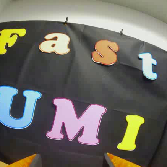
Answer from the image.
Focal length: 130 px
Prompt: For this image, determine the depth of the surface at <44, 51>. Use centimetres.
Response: Around 94.0 centimetres

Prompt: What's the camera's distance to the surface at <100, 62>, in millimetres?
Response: Around 944 millimetres

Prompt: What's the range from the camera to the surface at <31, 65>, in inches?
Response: Around 35.0 inches

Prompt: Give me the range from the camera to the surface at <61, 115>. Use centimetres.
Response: Around 77.7 centimetres

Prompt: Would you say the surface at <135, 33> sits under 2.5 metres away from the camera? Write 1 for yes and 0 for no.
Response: 1

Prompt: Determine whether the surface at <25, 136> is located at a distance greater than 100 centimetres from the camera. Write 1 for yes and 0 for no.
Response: 0

